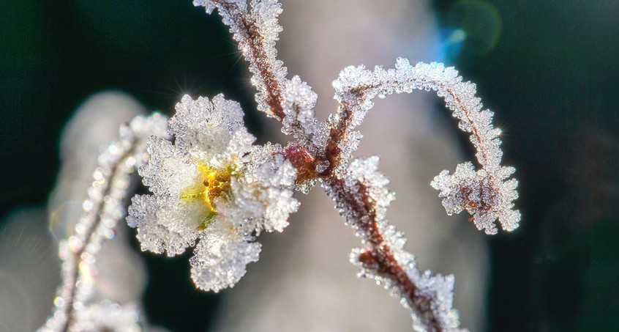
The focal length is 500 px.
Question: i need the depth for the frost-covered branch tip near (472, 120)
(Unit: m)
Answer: 0.038

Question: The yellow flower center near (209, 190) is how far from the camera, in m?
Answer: 0.039

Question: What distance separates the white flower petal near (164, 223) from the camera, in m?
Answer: 0.038

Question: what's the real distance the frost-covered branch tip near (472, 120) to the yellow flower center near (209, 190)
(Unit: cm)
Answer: 2.1

